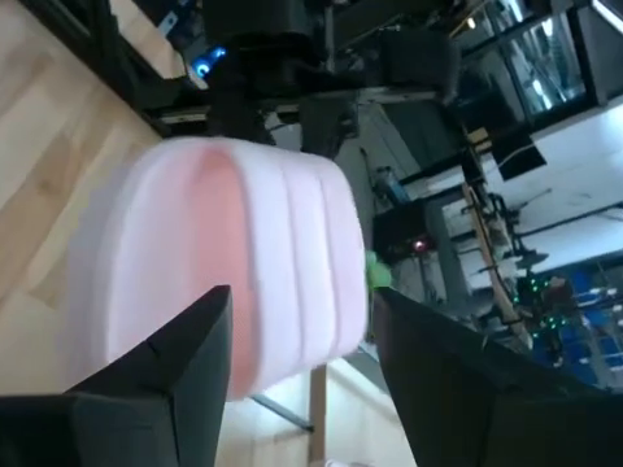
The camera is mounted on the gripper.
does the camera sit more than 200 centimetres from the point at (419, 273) Yes
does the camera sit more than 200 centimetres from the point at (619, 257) Yes
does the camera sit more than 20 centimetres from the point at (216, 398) No
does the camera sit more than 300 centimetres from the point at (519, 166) Yes
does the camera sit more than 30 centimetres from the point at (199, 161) No
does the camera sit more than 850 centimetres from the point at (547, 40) No
